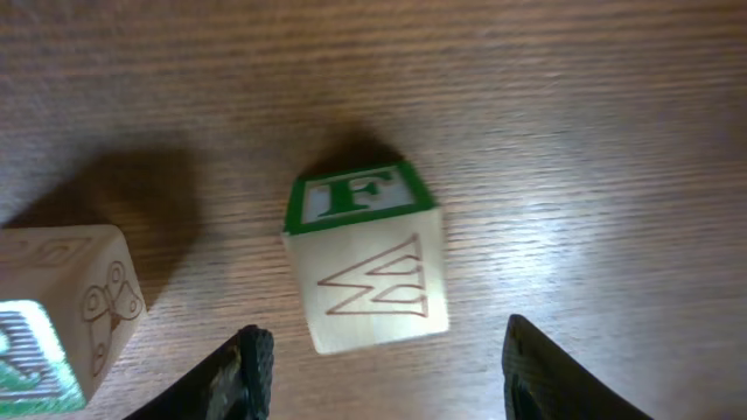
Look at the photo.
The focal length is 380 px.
Relative to the gripper, where exactly is the block near column 71, row 296: left/right, above/below, ahead/behind?
=> Left by 6.1 centimetres / up by 2.2 centimetres / back by 0.9 centimetres.
